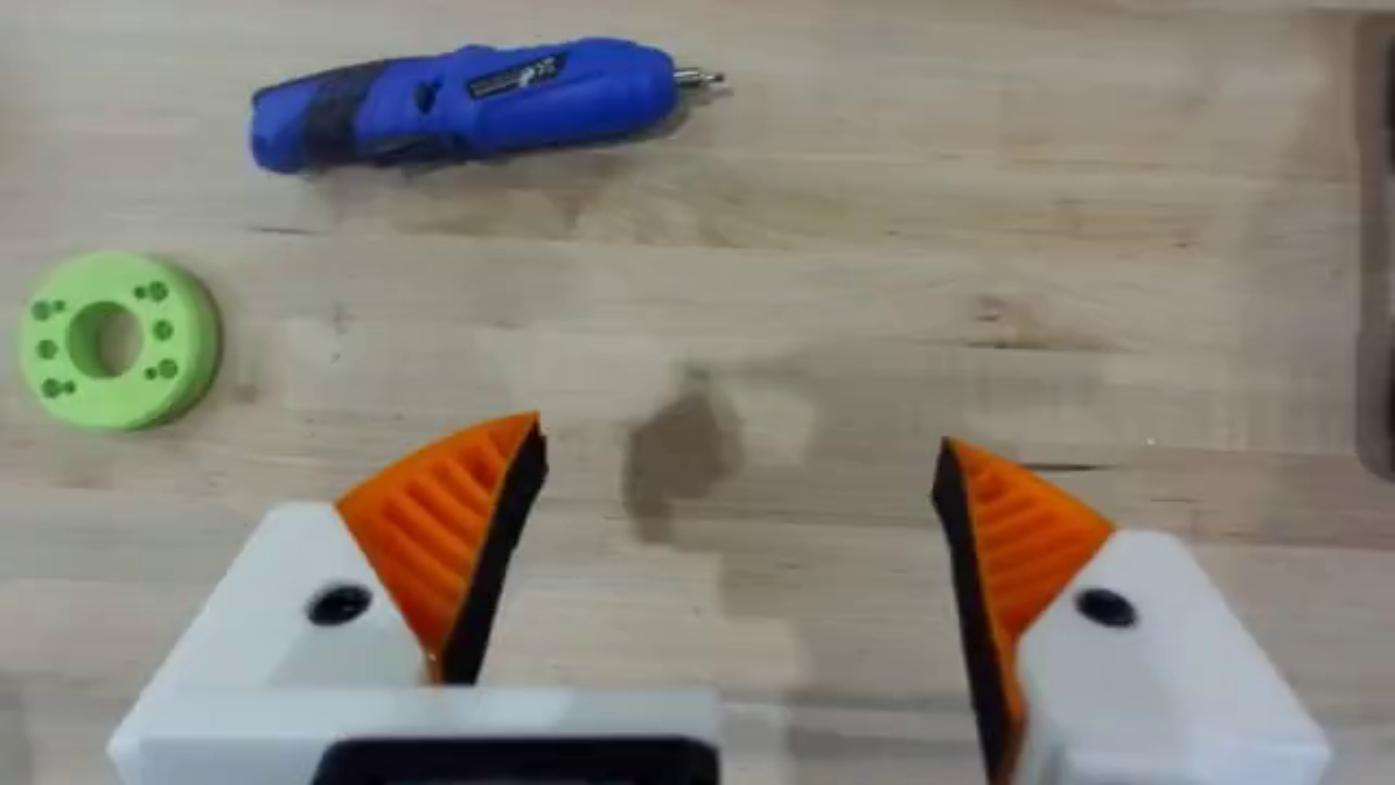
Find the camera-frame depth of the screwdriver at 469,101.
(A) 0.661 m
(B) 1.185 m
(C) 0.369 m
C

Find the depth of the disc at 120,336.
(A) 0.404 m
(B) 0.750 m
A

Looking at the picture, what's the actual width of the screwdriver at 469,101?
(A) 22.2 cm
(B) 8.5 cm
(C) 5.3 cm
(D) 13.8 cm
C

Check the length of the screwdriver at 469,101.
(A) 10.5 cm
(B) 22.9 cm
B

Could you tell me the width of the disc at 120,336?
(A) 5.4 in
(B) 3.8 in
B

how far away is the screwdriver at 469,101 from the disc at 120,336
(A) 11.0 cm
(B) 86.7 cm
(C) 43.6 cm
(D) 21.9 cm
D

